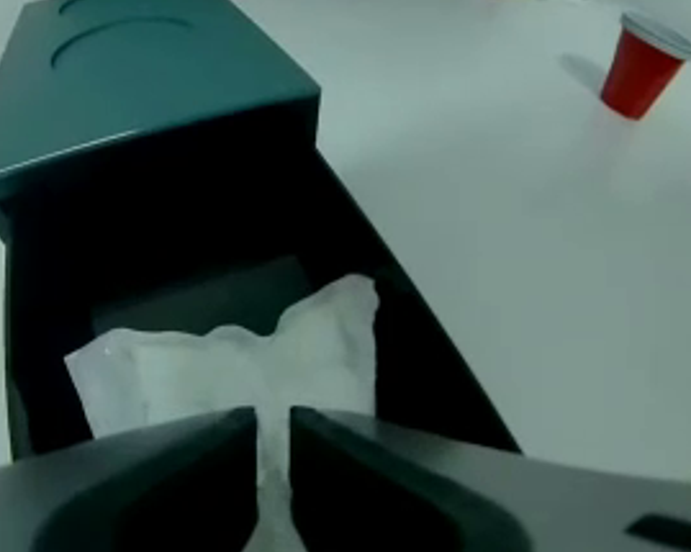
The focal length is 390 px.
1. Which is more close to camera, point (11, 157) or the dark teal box @ (137, 93)?
point (11, 157)
2. Measure the straight-line distance from point (599, 181) to the dark teal box @ (137, 93). Roughly is fine.
12 in
3. Point (11, 157) and point (579, 314): distance? Roughly is fine.
10 in
4. Give me the depth of point (579, 314). Roughly is fine.
8 in
5. In the actual world, point (150, 396) is how far from point (612, 347)? Roughly is fine.
8 in
6. what's the real distance point (399, 91) to point (199, 396)
Roughly is fine.
10 in
7. Please tell me the depth of point (599, 181) as seen from the camera. Roughly is fine.
10 in
